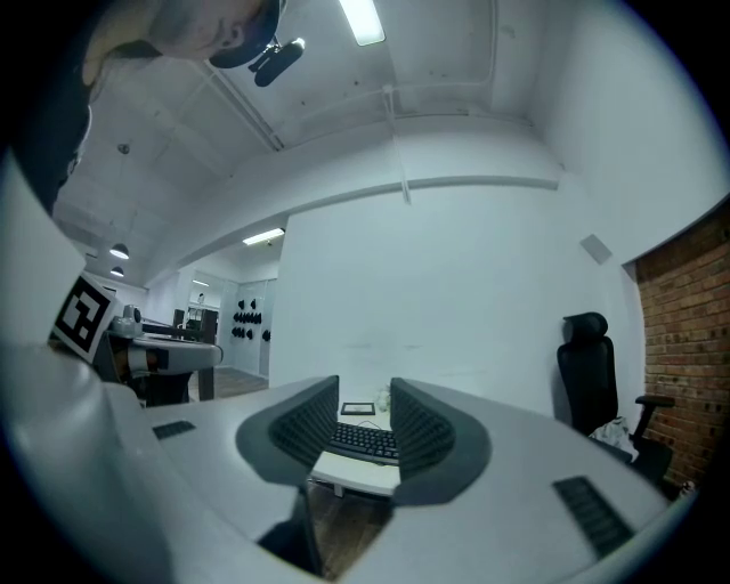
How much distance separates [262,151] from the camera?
6.290ft

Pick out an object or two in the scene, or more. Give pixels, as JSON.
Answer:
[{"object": "keyboard", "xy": [366, 441]}]

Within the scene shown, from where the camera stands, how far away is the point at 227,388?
232.6 centimetres

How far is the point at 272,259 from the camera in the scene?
3.552 metres

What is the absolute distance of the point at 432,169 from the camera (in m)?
1.056

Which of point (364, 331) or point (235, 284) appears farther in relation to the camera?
point (235, 284)

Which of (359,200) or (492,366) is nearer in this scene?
(492,366)

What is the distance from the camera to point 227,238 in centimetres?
172.1

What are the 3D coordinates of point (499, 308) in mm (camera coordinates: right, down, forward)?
(712, 87, 787)

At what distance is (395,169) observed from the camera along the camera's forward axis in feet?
3.768

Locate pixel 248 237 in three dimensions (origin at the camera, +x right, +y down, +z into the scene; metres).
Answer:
(-1.380, -0.637, 1.726)

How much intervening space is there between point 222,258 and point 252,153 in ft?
9.798

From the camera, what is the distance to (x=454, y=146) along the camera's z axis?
1059mm

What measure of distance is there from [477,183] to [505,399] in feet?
4.539

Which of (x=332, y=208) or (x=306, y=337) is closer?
(x=306, y=337)

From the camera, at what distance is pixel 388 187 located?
115.0cm

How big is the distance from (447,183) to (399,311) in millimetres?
983

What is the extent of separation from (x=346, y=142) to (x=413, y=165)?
880 mm
